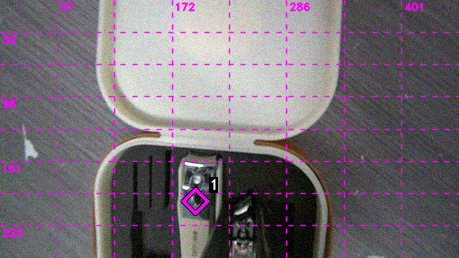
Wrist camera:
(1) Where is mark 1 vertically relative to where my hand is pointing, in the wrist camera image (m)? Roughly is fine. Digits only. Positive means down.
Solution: -0.01
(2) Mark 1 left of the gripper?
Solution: Yep.
